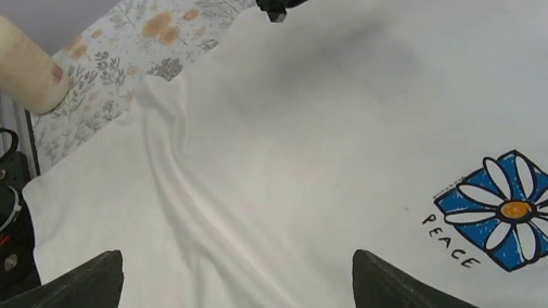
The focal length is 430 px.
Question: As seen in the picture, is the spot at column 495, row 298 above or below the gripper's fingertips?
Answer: Below.

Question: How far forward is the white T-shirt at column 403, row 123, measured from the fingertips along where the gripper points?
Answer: 19.5 cm.

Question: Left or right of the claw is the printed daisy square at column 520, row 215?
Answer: Right.

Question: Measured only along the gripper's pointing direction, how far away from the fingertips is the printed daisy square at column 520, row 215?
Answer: 9.3 cm.

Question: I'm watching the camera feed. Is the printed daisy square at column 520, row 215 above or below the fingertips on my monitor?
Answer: Above.

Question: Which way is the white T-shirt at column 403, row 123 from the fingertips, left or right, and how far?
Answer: Right 13.4 cm.

